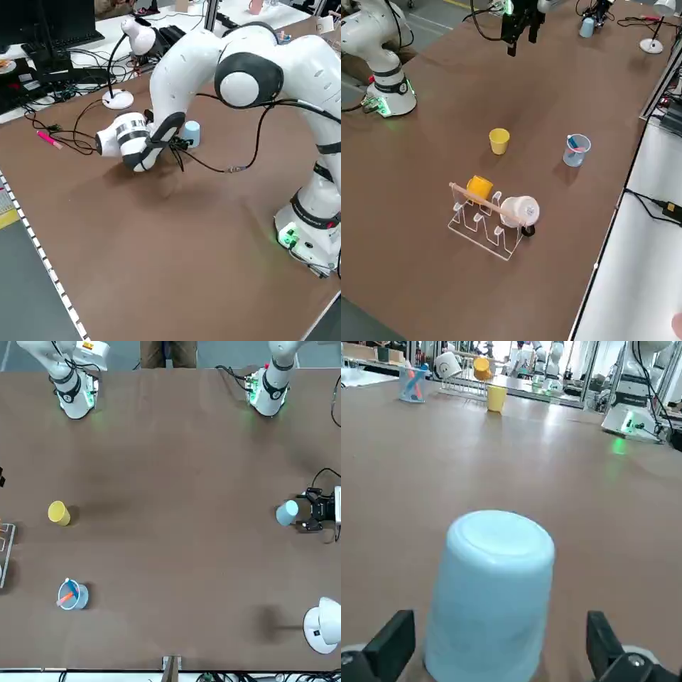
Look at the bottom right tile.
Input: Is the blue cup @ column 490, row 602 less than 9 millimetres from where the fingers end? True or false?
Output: False
